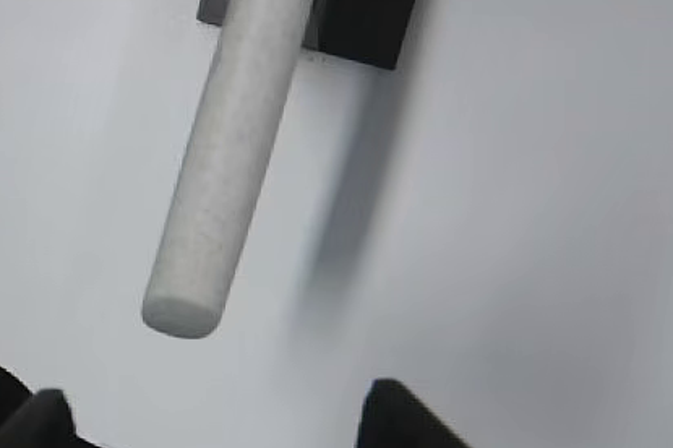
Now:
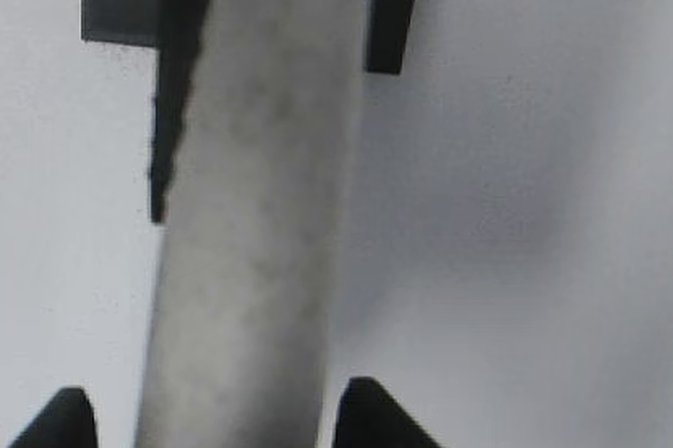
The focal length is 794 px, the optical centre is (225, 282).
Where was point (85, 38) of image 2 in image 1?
[198, 19]
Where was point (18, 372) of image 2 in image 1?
[100, 256]
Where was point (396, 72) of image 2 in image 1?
[392, 68]
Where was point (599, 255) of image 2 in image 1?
[522, 222]
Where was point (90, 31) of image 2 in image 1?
[202, 15]
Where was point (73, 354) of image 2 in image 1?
[142, 247]
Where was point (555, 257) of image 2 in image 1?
[492, 219]
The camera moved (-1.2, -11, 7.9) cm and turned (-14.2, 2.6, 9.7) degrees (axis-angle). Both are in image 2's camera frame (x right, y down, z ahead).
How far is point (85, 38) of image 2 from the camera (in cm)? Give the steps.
Same point in image 1: (198, 19)
Lens distortion: small
With the camera's turn undone = (198, 19) rotated by (14.2, -2.6, -9.7) degrees = (88, -212)
Disparity in y = -212 − 38 = -250 px
Pixels from centre = -212 − 282 = -494 px
Depth = (focal length × move down − pixels from centre × move ahead) ÷ disparity = (794 × (-11) − (-494) × 7.9) ÷ (-250) = (-8734 − (-3902.6)) ÷ (-250) = -4831.4 ÷ (-250) = 19.3 cm
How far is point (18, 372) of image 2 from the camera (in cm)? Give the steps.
Same point in image 1: (100, 256)
Lens distortion: small
With the camera's turn undone = (100, 256) rotated by (14.2, -2.6, -9.7) degrees = (38, 79)
Disparity in y = 79 − 372 = -293 px
Pixels from centre = 79 − 282 = -203 px
Depth = (focal length × move down − pixels from centre × move ahead) ÷ disparity = (794 × (-11) − (-203) × 7.9) ÷ (-293) = (-8734 − (-1603.7)) ÷ (-293) = -7130.3 ÷ (-293) = 24.3 cm
